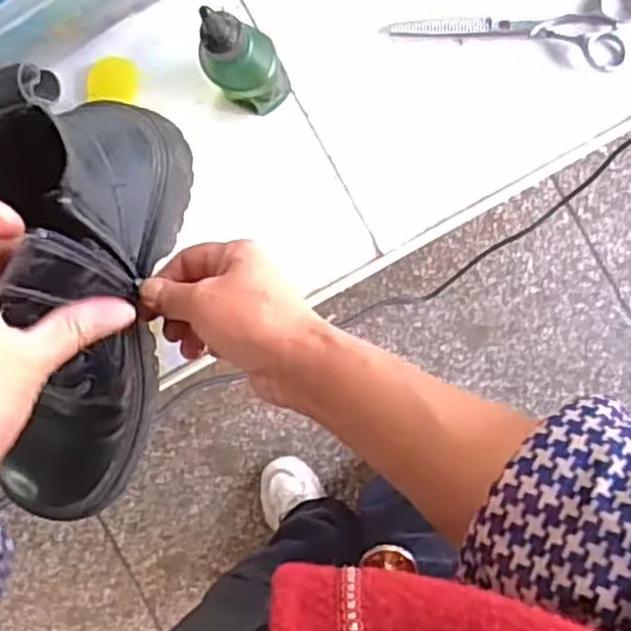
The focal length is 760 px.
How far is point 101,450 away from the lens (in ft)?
1.48

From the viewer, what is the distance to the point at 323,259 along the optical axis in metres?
0.48

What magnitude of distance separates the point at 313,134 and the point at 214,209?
0.08 m

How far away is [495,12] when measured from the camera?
460mm

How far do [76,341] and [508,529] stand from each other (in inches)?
7.93

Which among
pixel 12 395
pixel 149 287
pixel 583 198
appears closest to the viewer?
pixel 12 395

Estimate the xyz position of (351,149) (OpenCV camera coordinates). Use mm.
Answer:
(23, -104, 478)

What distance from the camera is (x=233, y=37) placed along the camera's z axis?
381mm

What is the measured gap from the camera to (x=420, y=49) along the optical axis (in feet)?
1.55

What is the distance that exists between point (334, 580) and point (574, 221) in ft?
3.68

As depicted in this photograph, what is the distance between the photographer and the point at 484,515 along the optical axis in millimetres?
275

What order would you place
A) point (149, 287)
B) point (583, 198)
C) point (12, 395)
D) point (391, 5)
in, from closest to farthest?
point (12, 395), point (149, 287), point (391, 5), point (583, 198)

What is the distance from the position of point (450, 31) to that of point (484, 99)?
0.05 m

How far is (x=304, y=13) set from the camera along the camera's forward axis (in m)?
0.48

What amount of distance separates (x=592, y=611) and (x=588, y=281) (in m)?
1.04

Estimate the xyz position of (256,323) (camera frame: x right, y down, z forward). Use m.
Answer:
(-0.028, 0.004, 0.364)

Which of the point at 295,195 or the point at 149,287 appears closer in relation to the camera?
the point at 149,287

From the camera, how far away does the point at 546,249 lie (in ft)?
4.01

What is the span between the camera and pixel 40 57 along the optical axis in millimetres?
463

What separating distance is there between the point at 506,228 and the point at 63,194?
98.5cm

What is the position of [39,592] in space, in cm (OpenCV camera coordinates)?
(-46.9, 47.1, 132.7)

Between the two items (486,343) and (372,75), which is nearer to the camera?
(372,75)

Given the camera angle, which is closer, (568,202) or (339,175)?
(339,175)
